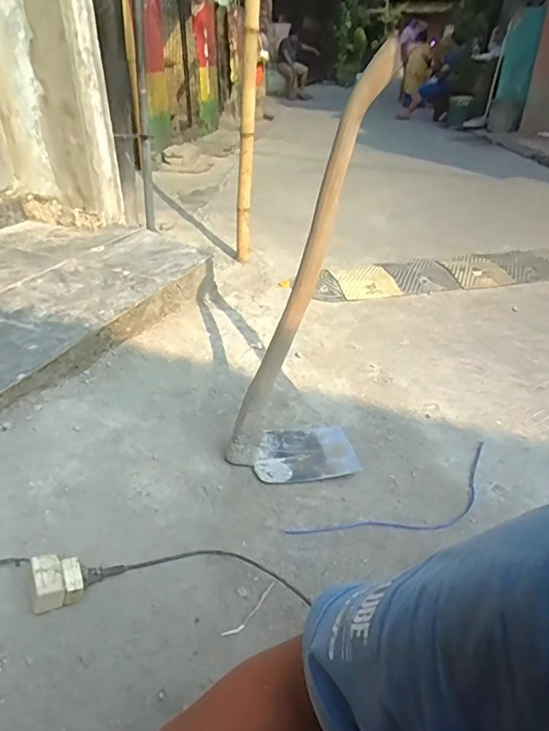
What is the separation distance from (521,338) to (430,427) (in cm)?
65.0

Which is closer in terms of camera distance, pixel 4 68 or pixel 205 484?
pixel 205 484

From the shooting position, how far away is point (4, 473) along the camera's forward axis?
928 millimetres

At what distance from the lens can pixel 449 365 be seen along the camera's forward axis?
1541 millimetres

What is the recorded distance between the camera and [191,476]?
1011mm

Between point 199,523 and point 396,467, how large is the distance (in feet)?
1.538

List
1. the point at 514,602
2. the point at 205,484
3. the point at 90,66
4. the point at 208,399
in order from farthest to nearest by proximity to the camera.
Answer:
the point at 90,66 > the point at 208,399 > the point at 205,484 > the point at 514,602

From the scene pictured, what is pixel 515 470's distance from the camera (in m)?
1.148

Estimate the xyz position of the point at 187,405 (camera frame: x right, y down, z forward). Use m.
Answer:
(-0.212, 0.098, 1.209)

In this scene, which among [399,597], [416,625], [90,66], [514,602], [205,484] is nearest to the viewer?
[514,602]

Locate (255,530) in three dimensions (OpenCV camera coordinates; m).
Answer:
(-0.035, 0.308, 0.925)

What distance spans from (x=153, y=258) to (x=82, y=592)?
121.9cm

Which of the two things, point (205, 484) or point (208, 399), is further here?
point (208, 399)

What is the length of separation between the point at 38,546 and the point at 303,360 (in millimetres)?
909

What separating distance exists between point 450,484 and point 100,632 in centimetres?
76.1

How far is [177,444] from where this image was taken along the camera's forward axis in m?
1.089

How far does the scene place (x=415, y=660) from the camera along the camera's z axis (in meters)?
0.217

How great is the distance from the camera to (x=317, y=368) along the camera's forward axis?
150.4 centimetres

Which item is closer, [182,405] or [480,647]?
[480,647]

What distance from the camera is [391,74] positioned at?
75.2 cm

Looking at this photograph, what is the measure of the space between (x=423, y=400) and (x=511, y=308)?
730 millimetres

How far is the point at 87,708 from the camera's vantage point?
2.171ft

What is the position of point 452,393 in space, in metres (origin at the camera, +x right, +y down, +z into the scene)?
(0.495, 0.078, 1.386)
